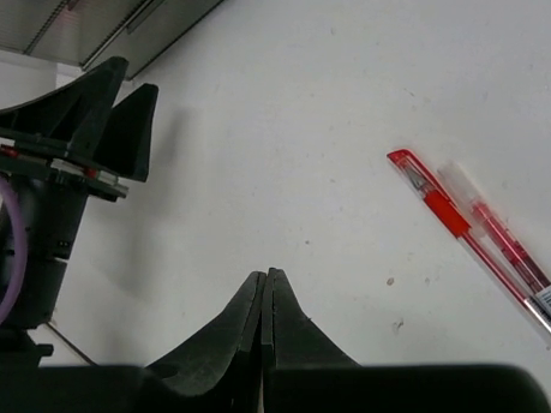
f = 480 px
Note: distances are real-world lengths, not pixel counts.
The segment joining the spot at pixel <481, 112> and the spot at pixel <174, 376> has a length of 0.240 metres.
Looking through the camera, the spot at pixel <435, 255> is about 0.274 metres away.
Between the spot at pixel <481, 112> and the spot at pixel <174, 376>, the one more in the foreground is the spot at pixel <174, 376>.
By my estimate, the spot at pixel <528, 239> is 0.239 metres from the camera.
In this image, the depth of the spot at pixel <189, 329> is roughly 0.433 metres.
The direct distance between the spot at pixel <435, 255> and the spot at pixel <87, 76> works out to 0.270 metres.
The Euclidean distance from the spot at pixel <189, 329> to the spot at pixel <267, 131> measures 0.196 metres.
